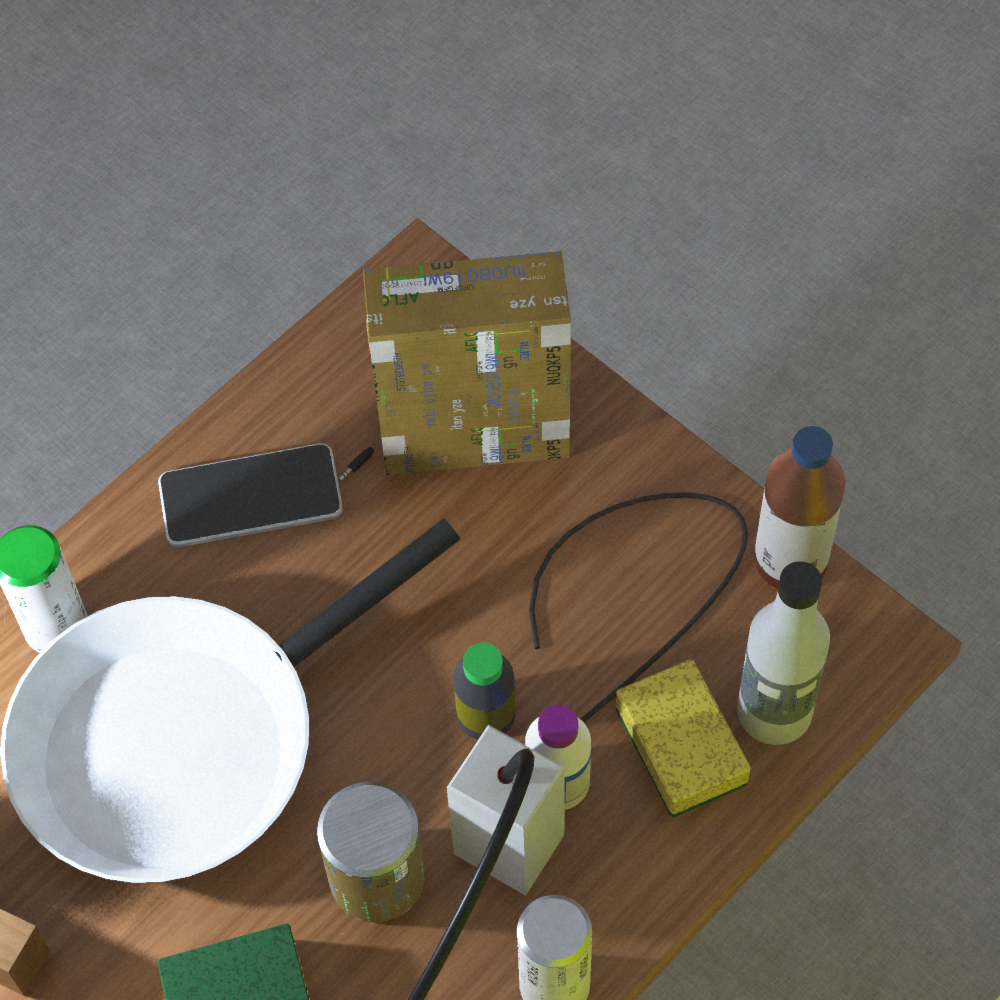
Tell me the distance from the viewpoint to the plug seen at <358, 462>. ~6.6 ft
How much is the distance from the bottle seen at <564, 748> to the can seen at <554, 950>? ~0.6 ft
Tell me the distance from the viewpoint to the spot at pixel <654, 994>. ~8.3 ft
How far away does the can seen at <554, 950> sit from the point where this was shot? ~5.5 ft
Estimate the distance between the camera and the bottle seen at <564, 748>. ~5.8 ft
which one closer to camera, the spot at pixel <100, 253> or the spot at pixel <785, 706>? the spot at pixel <785, 706>
